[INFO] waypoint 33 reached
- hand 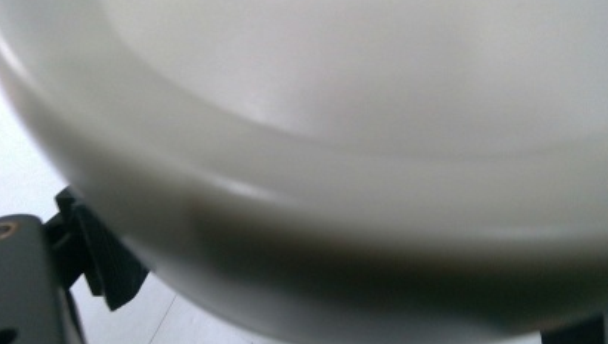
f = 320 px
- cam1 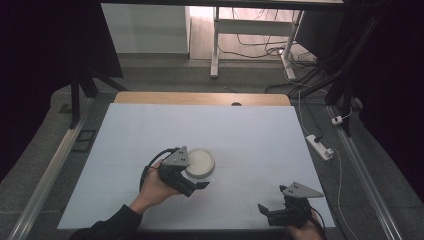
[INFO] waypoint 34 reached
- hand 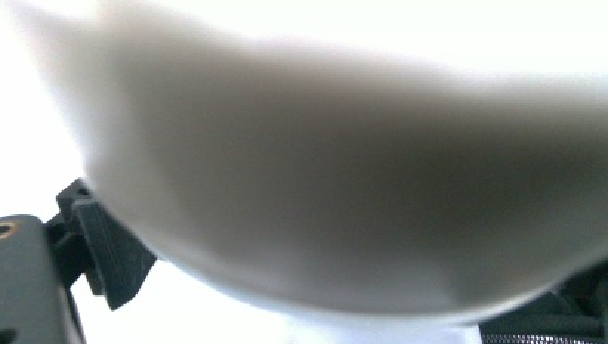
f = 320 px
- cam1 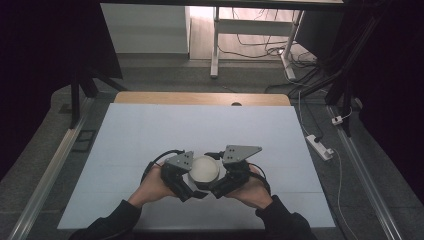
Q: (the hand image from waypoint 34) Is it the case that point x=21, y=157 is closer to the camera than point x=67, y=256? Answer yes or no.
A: No.
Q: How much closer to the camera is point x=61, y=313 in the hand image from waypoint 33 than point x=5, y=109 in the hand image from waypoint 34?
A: 7.0 inches.
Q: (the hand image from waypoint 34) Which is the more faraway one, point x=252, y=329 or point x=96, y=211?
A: Point x=252, y=329.
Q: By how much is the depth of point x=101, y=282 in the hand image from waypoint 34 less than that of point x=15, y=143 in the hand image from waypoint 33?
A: 7.0 inches.
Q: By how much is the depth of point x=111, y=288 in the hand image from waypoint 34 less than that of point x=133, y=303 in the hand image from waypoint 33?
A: 4.3 inches.
